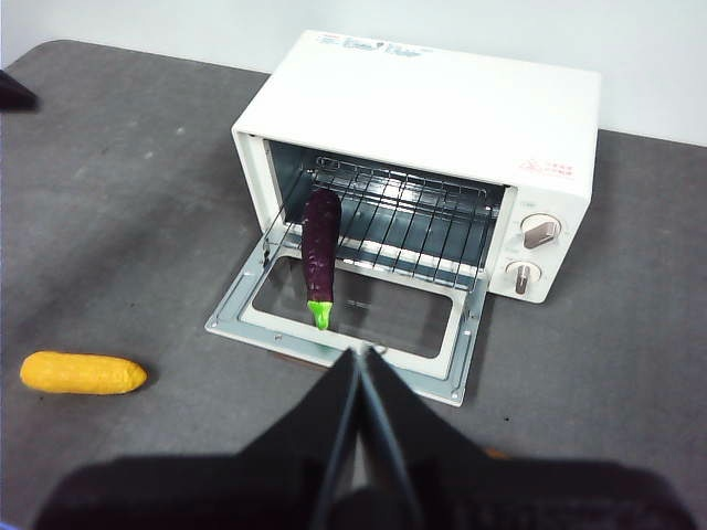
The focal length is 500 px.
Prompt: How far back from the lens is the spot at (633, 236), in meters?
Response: About 0.669 m

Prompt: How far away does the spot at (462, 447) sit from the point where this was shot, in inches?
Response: About 3.3 in

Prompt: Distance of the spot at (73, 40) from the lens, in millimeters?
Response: About 1002 mm

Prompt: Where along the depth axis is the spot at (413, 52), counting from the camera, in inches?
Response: About 23.2 in

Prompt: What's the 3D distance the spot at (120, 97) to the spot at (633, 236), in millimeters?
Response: About 855 mm

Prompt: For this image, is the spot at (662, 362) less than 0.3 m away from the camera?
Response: No

